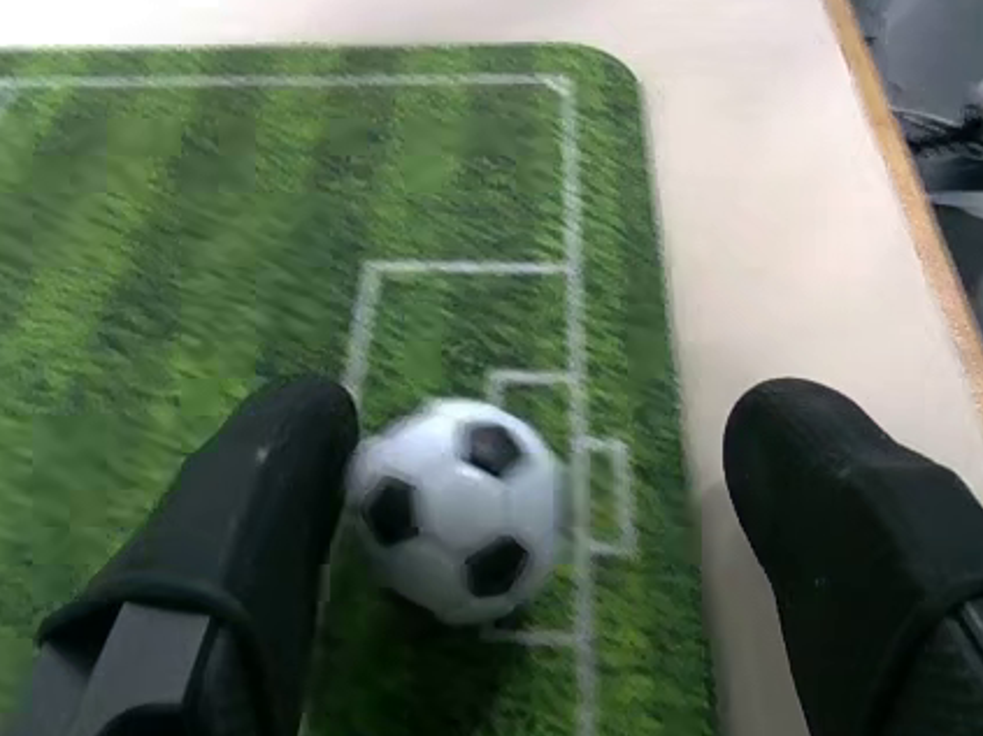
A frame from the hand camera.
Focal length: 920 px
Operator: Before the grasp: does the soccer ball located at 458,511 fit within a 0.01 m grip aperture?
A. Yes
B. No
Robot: B
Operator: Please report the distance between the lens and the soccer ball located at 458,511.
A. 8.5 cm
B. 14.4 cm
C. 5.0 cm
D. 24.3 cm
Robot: A
